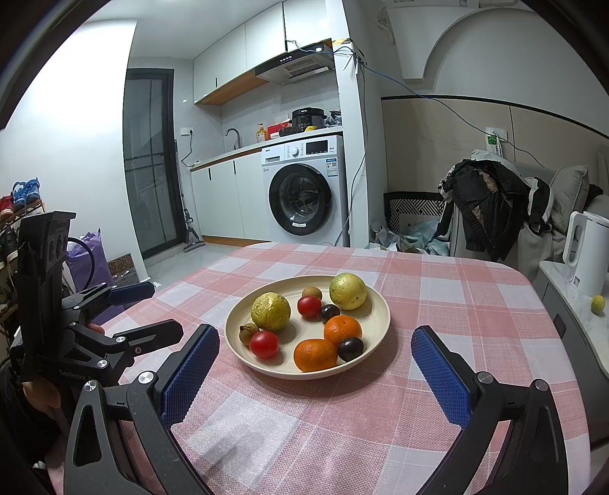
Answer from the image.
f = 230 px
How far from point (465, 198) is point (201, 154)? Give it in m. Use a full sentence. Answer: The Euclidean distance from point (201, 154) to point (465, 198) measures 3.24 meters.
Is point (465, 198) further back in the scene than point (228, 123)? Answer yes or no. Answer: No
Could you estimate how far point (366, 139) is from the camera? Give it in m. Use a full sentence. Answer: Judging by eye, point (366, 139) is 1.38 meters from the camera.
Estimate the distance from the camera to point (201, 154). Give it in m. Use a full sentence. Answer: In camera coordinates, point (201, 154) has a depth of 2.78 meters.
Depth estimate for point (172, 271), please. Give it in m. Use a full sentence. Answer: Point (172, 271) has a depth from the camera of 2.03 meters.
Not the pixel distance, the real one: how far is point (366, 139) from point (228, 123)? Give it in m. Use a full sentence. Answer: A straight line from point (366, 139) to point (228, 123) would be 2.57 meters long.
